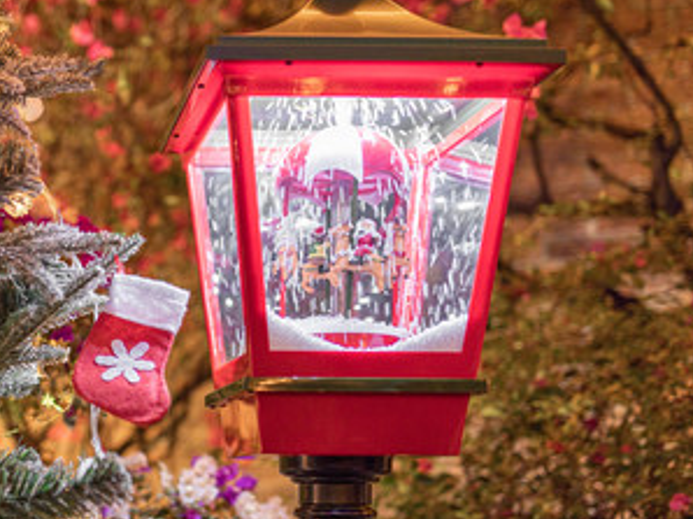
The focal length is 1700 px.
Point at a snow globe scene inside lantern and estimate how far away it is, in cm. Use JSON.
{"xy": [373, 217], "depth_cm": 147.0}
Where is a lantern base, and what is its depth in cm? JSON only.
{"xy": [345, 415], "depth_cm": 144.2}
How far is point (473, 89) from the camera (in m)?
1.439
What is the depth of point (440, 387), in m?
1.437
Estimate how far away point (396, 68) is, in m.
1.402
